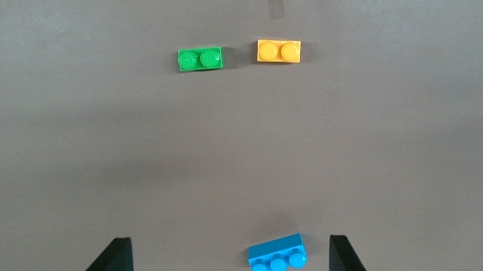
Input: Where does the green brick at (200, 57) lie vertically with respect to the gripper's line of approach, according to the wrist camera? Use centimeters. Reply in plain English.
Output: Viewed through the wrist-mounted camera, the green brick at (200, 57) is displaced vertically from the gripper's boresight by 11.8 cm up.
Input: For the green brick at (200, 57), what's the left/right correction for the gripper? Use centimeters. Reply in plain English.
Output: The side offset from the fingertips to the green brick at (200, 57) works out to 6.5 cm left.
Input: need to line the fingers up with the blue brick at (274, 255), which way, left or right? Reply in plain English.
Output: To grasp the blue brick at (274, 255), the jaws have to slide right.
Input: The small yellow two-stud plastic block: offset from the fingertips, in the hand frame? Use centimeters. Reply in plain English.
Output: Using the gripper's own axes, the move from the fingertips to the small yellow two-stud plastic block is 3.7 cm right, 12.9 cm up and 32.5 cm forward.
